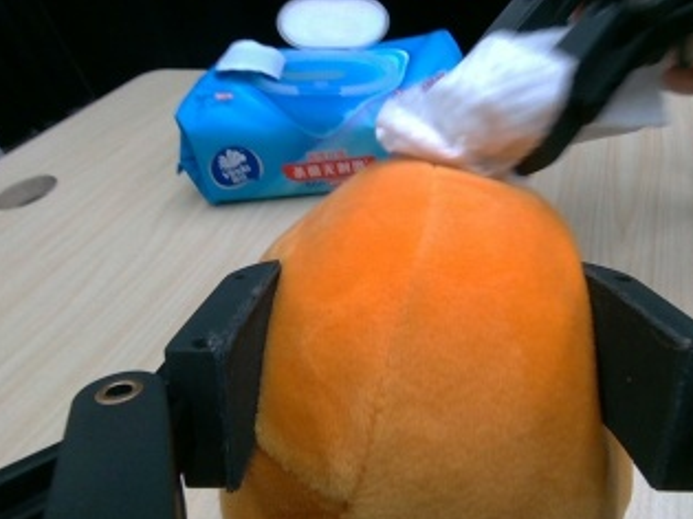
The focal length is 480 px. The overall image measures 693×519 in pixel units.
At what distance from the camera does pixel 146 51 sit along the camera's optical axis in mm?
1308

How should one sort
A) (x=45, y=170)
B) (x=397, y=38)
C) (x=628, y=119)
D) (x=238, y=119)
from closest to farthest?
(x=628, y=119) < (x=238, y=119) < (x=397, y=38) < (x=45, y=170)

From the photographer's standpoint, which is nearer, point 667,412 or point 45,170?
point 667,412

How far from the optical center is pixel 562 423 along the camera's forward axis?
75 mm

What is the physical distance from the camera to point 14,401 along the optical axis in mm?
249

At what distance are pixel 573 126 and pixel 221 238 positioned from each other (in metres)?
0.25

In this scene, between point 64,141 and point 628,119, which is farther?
point 64,141

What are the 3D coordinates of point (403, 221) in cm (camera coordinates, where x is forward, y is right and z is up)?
(8.6, 1.1, 0.7)

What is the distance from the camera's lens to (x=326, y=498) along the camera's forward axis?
68mm

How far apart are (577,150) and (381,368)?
31.7 centimetres

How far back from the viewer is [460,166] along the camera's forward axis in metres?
0.11

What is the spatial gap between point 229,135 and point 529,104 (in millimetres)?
237

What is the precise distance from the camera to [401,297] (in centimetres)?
7.6

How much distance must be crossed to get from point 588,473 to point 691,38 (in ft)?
0.41

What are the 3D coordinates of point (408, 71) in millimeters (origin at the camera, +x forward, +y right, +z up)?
(332, 44, 132)

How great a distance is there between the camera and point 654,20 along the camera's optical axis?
0.11 metres

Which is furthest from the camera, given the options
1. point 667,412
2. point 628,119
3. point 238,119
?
point 238,119

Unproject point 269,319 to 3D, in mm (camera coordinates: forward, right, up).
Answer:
(88, -14, -11)

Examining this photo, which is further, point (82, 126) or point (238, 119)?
point (82, 126)

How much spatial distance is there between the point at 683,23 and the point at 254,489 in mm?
142

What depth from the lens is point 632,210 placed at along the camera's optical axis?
27.5cm

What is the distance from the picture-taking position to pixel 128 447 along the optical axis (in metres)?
0.06

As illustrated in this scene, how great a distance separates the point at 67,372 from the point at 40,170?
10.29 inches
